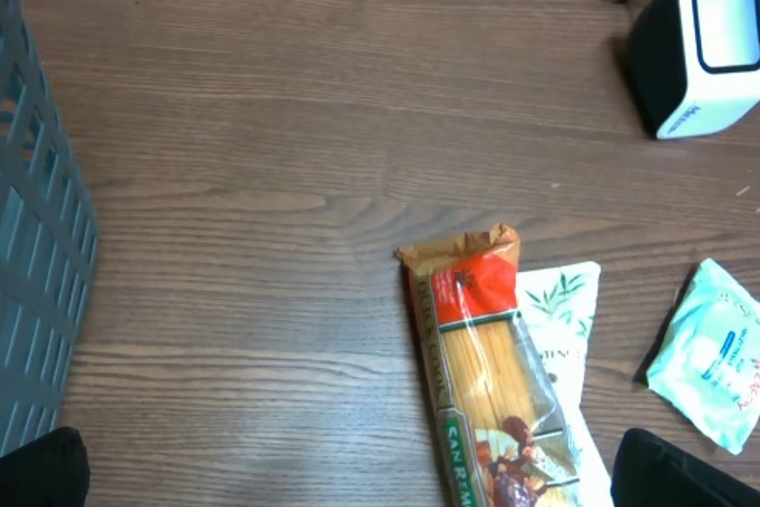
### Tell me the sideways offset of the packet at (712, 370) relative to the end effector. Report lengths in m.
right: 0.277 m

### By how much should the gripper move forward to bring its tips level with the packet at (712, 370) in m?
approximately 0.234 m

